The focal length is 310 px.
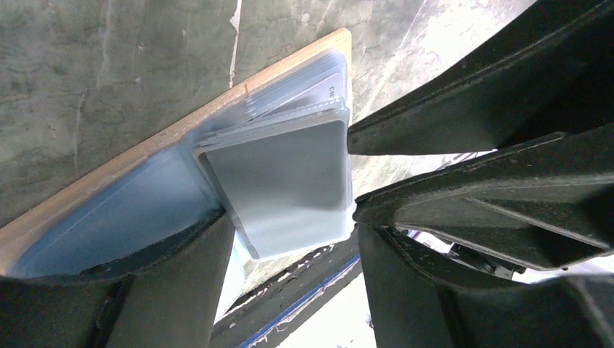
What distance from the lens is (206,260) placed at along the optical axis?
11.3cm

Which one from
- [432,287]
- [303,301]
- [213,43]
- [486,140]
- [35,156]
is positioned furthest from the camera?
[303,301]

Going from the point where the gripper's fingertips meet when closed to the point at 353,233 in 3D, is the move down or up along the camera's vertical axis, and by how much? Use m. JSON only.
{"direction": "down", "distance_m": 0.041}

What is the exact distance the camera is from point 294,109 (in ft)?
0.428

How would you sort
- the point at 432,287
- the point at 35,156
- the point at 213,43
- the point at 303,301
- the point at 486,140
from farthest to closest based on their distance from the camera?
the point at 303,301 > the point at 486,140 > the point at 213,43 > the point at 35,156 > the point at 432,287

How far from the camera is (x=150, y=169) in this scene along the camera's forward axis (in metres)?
0.104

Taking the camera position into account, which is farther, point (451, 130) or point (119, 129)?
point (451, 130)

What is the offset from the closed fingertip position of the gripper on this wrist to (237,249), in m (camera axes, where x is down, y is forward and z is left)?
(0.023, 0.024, 0.032)

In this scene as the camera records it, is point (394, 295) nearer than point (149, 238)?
Yes

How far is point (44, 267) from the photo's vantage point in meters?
0.093

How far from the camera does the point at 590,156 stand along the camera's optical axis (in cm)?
7.8

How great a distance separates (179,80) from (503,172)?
0.335 feet

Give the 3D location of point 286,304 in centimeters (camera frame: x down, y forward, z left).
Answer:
(11.5, 28.1, 1.8)

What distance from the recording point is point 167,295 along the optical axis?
3.21 inches

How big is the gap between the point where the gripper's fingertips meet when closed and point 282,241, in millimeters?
17

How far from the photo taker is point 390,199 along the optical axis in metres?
0.102

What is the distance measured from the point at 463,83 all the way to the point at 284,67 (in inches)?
2.69

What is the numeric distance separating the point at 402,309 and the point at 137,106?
0.096 meters

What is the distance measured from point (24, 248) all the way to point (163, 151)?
4.7 centimetres

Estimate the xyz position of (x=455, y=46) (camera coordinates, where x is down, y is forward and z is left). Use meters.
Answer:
(-0.109, 0.261, -0.126)

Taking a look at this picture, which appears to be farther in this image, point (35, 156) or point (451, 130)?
point (451, 130)

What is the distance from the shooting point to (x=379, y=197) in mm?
105

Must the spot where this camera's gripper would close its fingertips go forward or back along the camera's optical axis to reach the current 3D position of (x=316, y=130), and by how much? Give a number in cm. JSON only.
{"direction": "back", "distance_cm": 3.6}

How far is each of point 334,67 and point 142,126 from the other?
88 millimetres

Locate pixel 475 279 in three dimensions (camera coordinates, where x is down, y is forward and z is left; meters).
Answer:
(0.022, 0.067, -0.037)

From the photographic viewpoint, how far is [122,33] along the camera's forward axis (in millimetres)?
82

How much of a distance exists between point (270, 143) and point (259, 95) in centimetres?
2.4
